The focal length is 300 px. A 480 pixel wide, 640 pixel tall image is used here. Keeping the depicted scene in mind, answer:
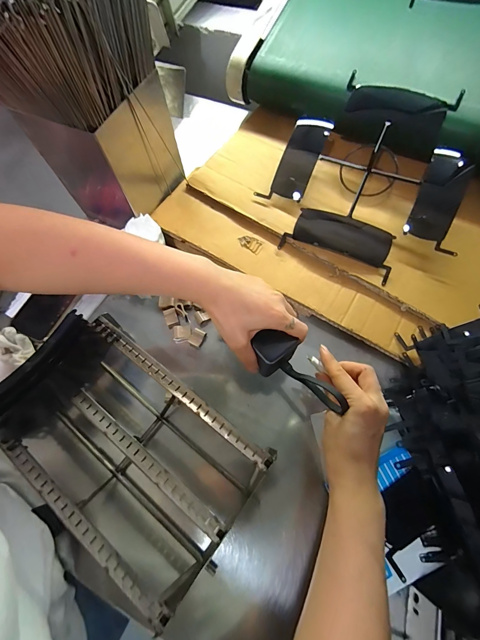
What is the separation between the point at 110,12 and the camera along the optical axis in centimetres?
33.1

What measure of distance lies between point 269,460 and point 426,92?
607mm

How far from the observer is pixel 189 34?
2.358 feet

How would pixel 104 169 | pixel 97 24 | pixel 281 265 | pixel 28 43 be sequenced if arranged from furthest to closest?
pixel 104 169
pixel 281 265
pixel 97 24
pixel 28 43

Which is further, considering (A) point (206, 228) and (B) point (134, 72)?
(A) point (206, 228)

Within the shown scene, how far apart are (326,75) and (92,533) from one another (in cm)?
76.6

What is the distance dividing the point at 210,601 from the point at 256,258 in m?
0.534

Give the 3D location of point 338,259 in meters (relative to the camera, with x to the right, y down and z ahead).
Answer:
(0.157, -0.096, 0.476)

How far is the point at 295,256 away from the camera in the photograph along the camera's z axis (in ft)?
1.617

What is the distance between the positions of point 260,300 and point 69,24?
342 mm

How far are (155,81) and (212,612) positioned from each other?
776 millimetres

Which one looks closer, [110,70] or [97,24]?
[97,24]

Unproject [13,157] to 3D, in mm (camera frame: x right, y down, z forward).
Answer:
(-551, -396, 725)

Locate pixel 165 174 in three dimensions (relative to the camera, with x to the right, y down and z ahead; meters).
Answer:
(-0.144, -0.280, 0.575)

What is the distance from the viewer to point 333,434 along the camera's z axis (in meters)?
0.311

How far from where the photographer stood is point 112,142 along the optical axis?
0.456 meters

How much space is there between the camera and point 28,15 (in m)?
0.266

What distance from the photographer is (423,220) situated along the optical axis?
21.29 inches

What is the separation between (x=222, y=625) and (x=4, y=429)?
0.399 meters

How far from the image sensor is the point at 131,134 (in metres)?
0.456

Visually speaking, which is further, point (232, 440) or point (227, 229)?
point (227, 229)

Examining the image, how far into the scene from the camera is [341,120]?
54.5 centimetres

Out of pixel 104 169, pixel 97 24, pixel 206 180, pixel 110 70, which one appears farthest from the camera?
pixel 104 169
